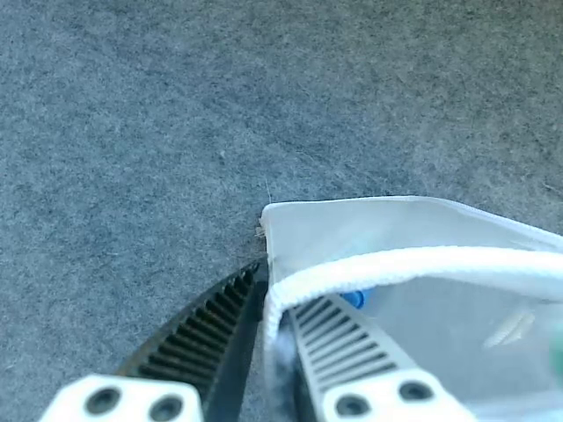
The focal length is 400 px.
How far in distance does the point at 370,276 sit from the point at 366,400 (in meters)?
0.038

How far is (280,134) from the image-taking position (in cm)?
25.6

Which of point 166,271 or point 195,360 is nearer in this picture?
point 195,360

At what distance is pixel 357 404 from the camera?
7.8 centimetres

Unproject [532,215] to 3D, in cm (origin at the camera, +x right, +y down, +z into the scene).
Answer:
(16.1, 0.3, 25.6)

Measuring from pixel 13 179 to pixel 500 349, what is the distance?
316mm

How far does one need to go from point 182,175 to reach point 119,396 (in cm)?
18.6

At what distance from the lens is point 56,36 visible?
260 mm

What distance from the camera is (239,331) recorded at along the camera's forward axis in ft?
0.352

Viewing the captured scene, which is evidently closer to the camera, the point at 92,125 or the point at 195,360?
the point at 195,360

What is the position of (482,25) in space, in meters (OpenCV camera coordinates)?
(0.138, -0.128, 0.274)

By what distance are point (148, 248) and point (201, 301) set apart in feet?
0.457

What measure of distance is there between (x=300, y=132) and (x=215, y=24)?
3.66 inches

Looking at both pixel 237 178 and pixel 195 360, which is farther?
pixel 237 178

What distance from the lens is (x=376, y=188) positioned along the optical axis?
253 millimetres

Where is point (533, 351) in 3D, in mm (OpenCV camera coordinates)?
(153, 85, 242)

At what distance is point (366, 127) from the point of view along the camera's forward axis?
25.9cm

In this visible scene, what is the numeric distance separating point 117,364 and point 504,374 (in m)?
0.231

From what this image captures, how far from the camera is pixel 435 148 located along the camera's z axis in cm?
25.9

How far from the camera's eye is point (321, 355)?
0.095 m

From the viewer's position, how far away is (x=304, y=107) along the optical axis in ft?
0.851
